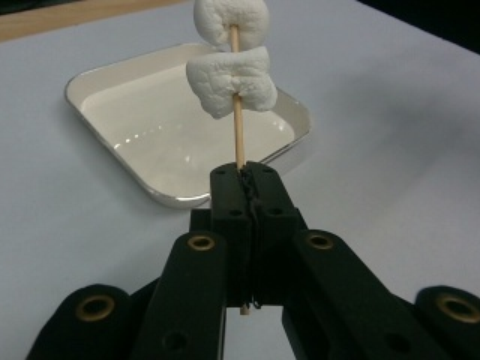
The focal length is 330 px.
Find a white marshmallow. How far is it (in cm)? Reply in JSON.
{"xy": [224, 18], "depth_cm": 10.2}
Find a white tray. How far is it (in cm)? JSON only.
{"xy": [134, 99], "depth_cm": 27.1}
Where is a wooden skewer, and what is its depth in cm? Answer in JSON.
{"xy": [234, 101], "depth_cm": 9.7}
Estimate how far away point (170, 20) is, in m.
0.380
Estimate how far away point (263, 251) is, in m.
0.077
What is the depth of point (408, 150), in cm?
27.7
